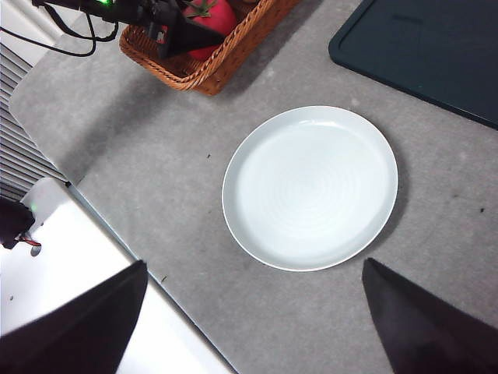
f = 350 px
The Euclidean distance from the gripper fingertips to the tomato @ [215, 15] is 40 centimeters.
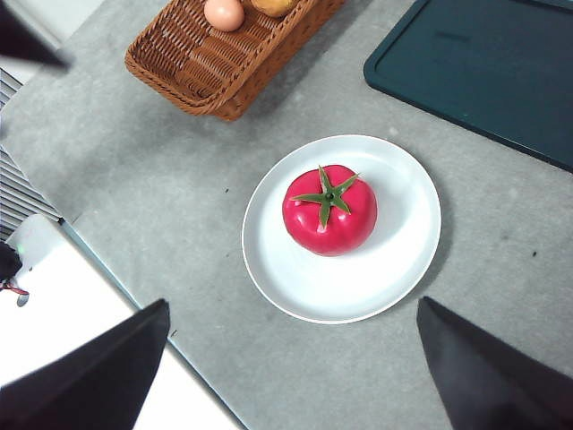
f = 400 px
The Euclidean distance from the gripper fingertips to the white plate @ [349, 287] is 24 centimeters.
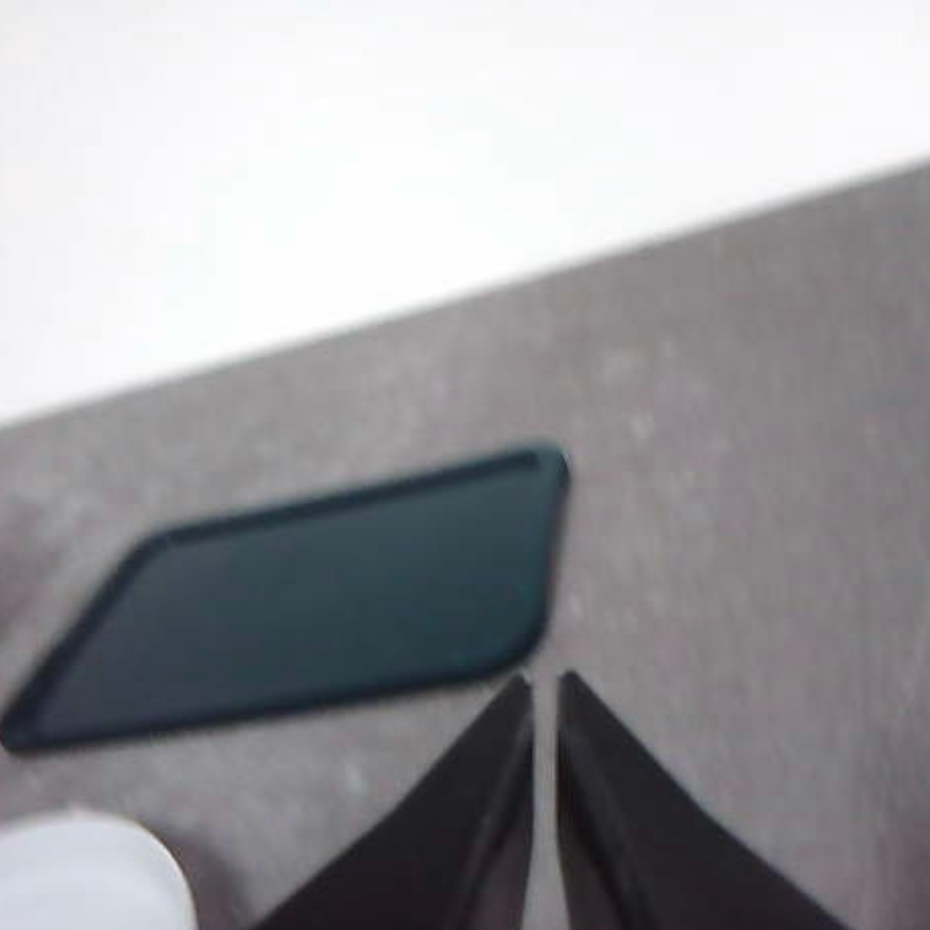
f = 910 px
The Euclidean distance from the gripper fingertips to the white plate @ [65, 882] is 29 centimeters.
